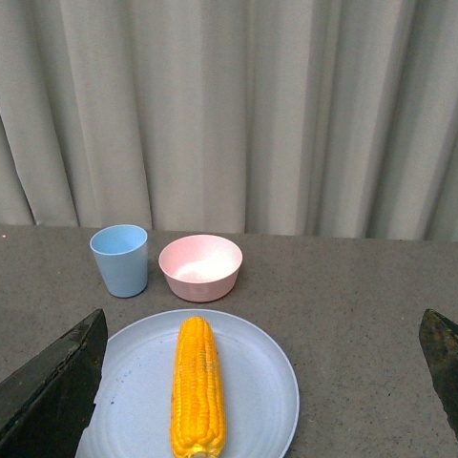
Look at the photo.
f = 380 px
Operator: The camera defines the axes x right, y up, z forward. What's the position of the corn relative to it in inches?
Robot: (-1.0, -5.9, 13.5)
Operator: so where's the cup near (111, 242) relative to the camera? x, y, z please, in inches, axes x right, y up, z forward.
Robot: (-6.5, -0.5, 21.9)
